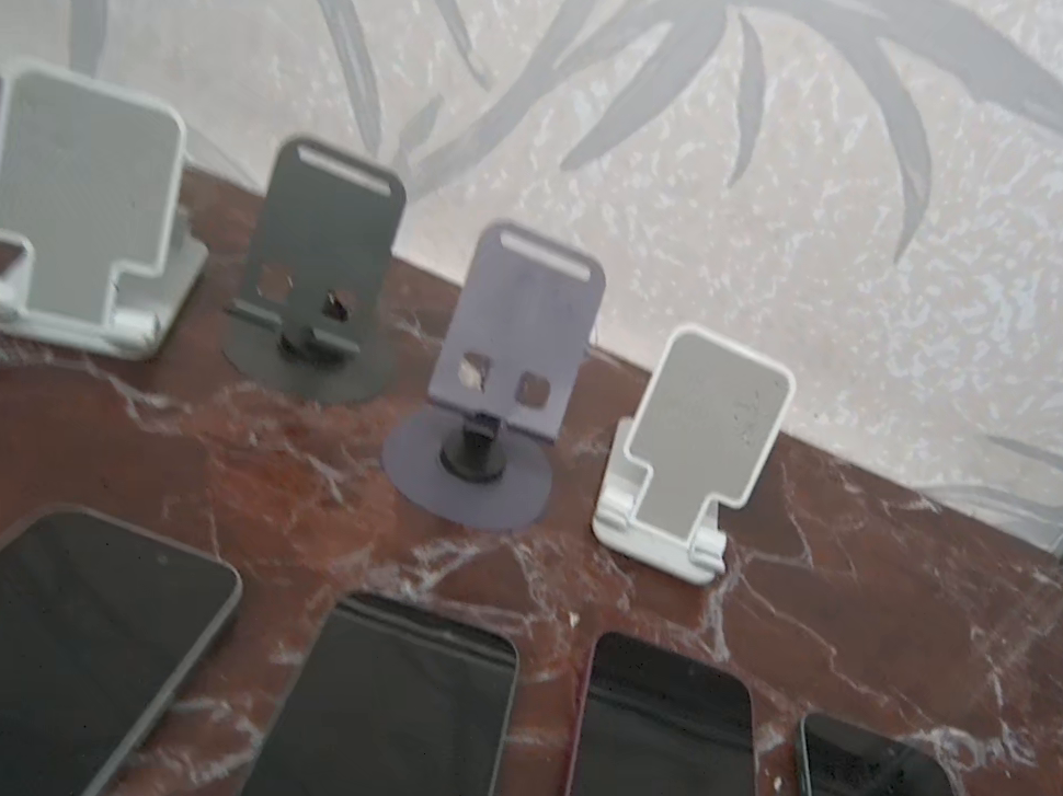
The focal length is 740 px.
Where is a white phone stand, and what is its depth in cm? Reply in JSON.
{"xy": [86, 158], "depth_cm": 31.1}
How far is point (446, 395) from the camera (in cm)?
32.0
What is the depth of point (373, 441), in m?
0.359
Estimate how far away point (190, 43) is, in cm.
50.7
